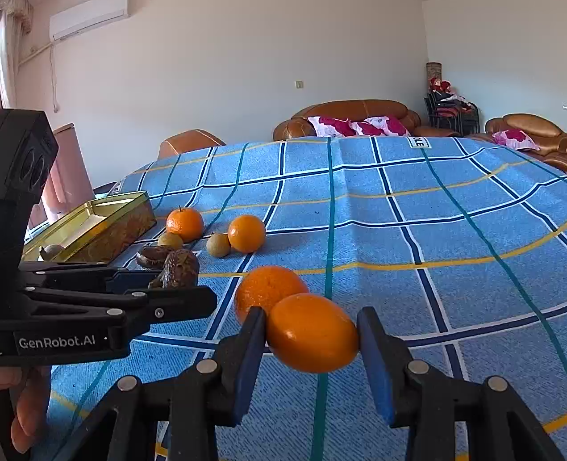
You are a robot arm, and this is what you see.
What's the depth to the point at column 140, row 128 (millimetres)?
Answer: 2171 millimetres.
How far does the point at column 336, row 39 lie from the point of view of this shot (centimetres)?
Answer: About 266.9 centimetres from the camera.
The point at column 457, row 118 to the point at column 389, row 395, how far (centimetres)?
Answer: 395.2 centimetres
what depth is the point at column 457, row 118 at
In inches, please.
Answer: About 114.0 inches from the camera.
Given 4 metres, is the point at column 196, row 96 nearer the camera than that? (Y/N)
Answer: Y
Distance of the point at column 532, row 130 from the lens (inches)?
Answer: The point at column 532, row 130 sits about 81.7 inches away.
